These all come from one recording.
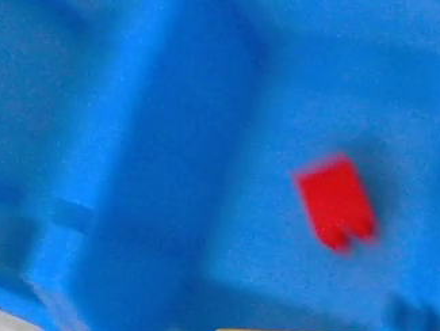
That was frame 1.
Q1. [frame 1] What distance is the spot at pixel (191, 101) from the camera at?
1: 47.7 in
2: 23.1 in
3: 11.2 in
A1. 3

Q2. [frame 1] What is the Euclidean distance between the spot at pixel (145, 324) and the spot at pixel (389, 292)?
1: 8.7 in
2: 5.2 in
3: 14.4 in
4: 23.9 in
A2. 2

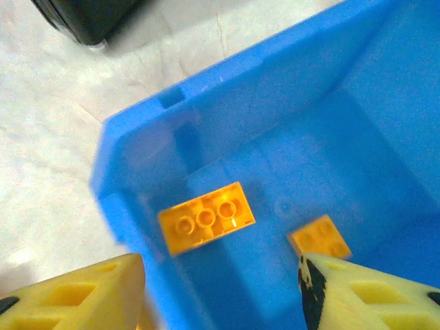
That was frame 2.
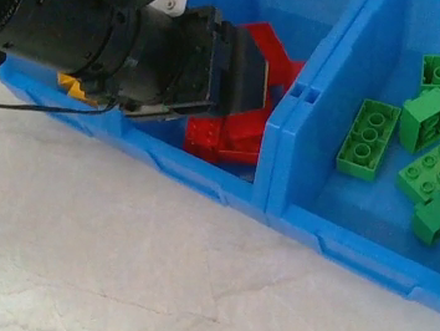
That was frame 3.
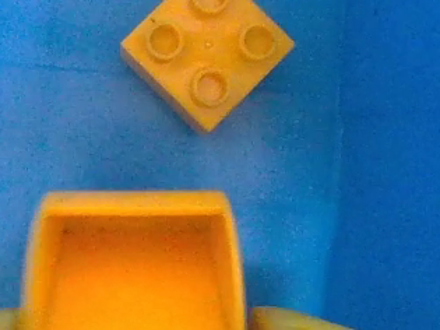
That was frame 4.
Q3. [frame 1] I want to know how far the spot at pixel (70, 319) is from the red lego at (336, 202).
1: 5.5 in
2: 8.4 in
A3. 1

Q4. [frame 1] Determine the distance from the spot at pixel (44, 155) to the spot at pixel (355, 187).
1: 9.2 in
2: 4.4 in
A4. 1

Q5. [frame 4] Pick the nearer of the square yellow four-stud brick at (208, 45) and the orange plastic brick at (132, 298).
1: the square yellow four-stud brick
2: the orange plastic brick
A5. 2

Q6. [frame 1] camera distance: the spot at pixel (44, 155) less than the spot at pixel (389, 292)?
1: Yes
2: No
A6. 2

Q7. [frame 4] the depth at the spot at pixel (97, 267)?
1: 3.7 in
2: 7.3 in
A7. 1

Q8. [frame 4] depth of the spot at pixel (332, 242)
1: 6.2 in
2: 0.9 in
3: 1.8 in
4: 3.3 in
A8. 1

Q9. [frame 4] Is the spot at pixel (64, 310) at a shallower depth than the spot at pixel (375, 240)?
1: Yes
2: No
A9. 1

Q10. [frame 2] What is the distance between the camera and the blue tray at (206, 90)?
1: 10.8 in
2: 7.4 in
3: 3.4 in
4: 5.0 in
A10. 4

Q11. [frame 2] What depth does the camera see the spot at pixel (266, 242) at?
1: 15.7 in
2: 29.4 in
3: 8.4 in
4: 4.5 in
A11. 3

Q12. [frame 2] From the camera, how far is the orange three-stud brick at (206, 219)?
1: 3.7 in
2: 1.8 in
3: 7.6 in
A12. 3

